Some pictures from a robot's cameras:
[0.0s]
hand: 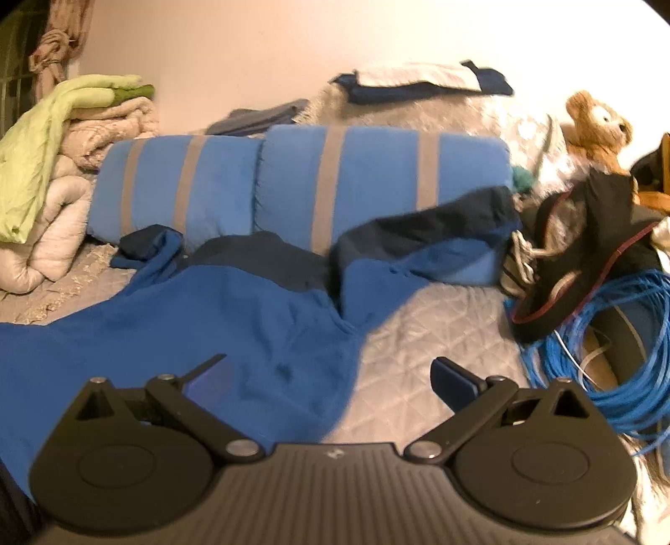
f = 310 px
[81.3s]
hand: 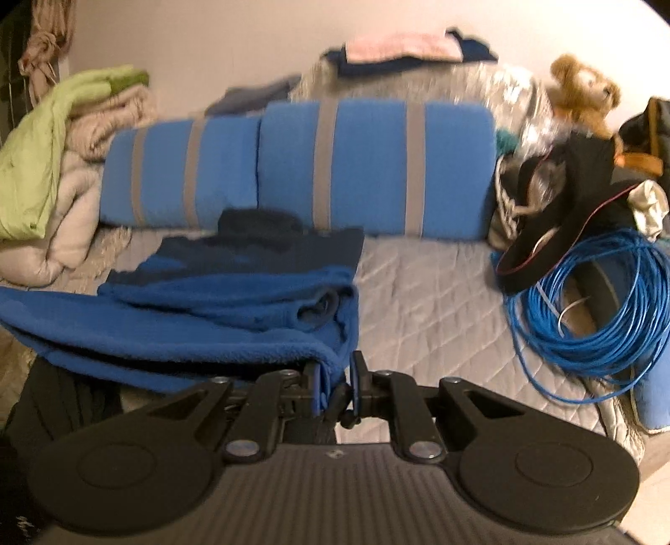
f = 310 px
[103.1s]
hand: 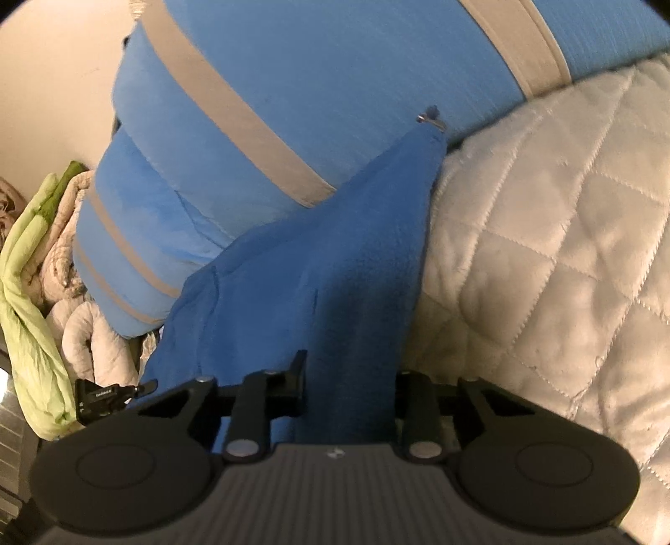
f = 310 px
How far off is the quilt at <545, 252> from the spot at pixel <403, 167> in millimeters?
83 millimetres
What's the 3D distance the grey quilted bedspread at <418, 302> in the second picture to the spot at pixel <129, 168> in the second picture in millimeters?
919 millimetres
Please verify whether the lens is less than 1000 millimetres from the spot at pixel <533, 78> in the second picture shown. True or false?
True
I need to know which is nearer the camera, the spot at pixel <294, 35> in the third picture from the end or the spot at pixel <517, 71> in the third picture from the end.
The spot at pixel <517, 71> in the third picture from the end
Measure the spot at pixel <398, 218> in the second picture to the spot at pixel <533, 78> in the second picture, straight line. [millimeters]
588 millimetres
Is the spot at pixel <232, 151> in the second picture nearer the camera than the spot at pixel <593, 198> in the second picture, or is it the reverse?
The spot at pixel <593, 198> in the second picture
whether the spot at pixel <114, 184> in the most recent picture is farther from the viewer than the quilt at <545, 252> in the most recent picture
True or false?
True
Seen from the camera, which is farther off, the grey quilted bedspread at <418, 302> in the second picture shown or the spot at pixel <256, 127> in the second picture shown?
The spot at pixel <256, 127> in the second picture shown
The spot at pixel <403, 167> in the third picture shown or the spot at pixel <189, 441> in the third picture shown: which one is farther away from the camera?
The spot at pixel <403, 167> in the third picture shown
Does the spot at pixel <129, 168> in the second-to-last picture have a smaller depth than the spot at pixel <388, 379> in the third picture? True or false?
False
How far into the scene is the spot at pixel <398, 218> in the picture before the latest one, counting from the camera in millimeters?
721 millimetres
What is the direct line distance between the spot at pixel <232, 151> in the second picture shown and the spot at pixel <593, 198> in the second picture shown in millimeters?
861 millimetres
